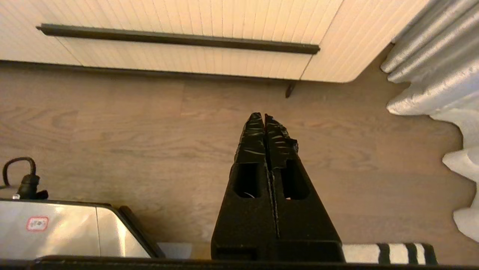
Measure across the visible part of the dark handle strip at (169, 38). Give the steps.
Actual size: about 60.3 cm
Edge pixels: (37, 28), (318, 50)
Size in the image = sqrt((318 - 37)^2 + (50 - 28)^2) = 282 px
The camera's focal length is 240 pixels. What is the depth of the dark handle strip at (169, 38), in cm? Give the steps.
Distance from the camera = focal length * actual size / size in the image = 240 * 60.3 / 282 = 51.3 cm
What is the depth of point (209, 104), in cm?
77.3
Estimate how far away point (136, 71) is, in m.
0.79
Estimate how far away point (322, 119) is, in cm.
77.2
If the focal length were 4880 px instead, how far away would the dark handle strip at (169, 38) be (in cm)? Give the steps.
Distance from the camera = focal length * actual size / size in the image = 4880 * 60.3 / 282 = 1043.5 cm
